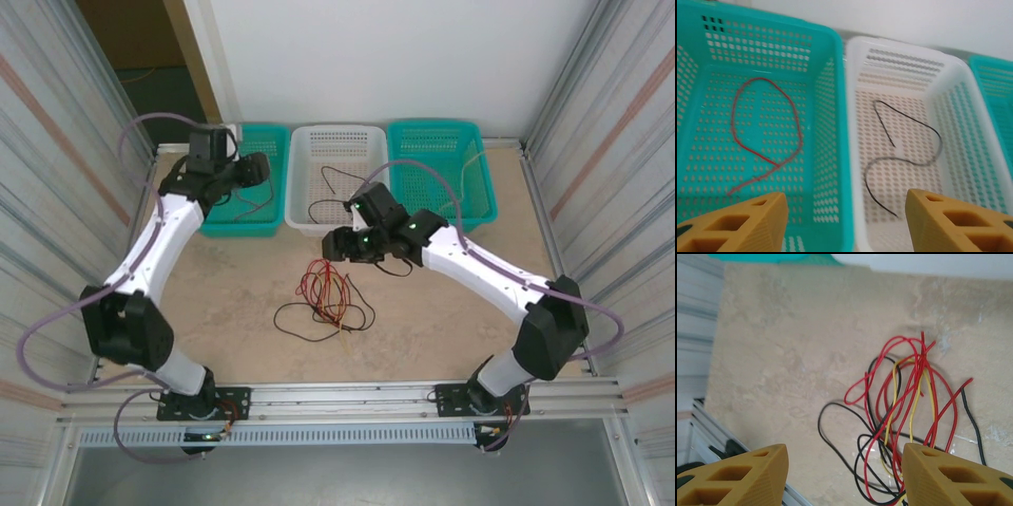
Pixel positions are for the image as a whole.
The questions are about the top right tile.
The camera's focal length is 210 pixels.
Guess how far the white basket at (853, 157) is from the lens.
10.3 inches

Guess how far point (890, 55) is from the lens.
15.3 inches

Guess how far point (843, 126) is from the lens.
10.9 inches

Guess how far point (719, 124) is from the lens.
12.9 inches

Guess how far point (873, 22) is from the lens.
18.3 inches

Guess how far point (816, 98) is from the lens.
14.9 inches

